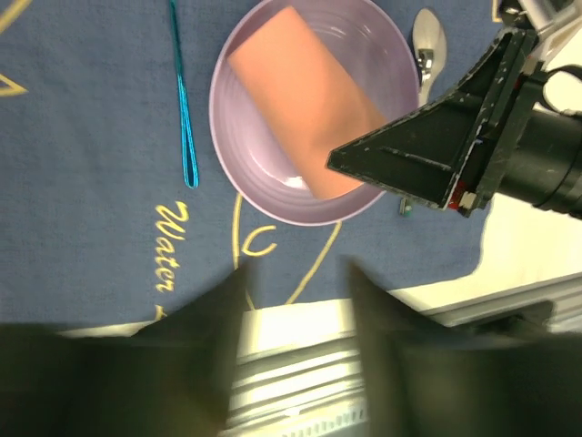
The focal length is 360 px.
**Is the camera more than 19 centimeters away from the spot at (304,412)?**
Yes.

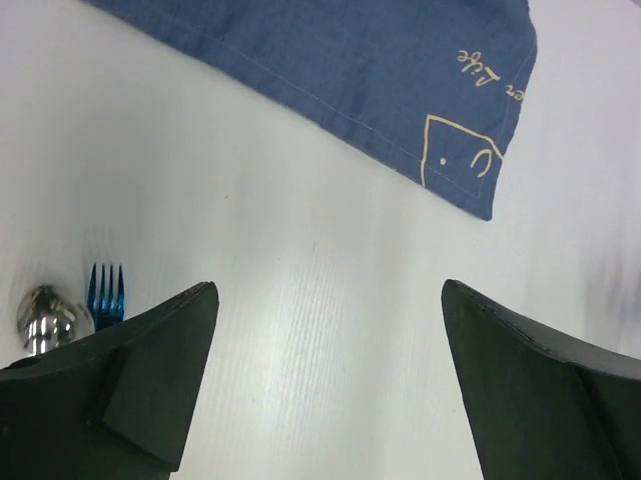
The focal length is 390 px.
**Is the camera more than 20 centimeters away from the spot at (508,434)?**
No.

